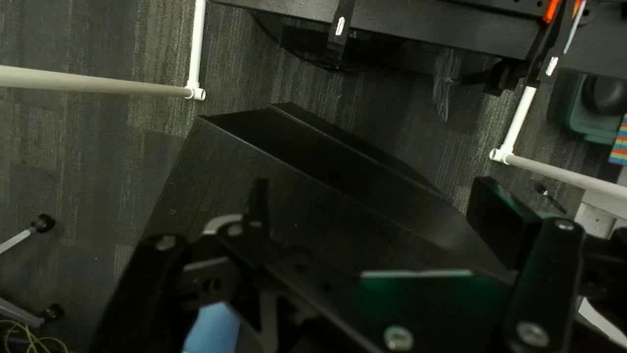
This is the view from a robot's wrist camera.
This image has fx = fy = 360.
**Measure the straight-line distance from pixel (72, 102) to pixel (46, 336). Give it in feet. Reply in plain English.**
Estimated: 3.1 feet.

**Compute the depth difference, pixel (46, 336) minus pixel (183, 37). Give it in feet. Reply in plain English.**
Around 0.8 feet, I think.

**Of pixel (387, 299) and pixel (40, 113), which lies nearer to the camera? Reply in plain English.**
Pixel (387, 299) is nearer.

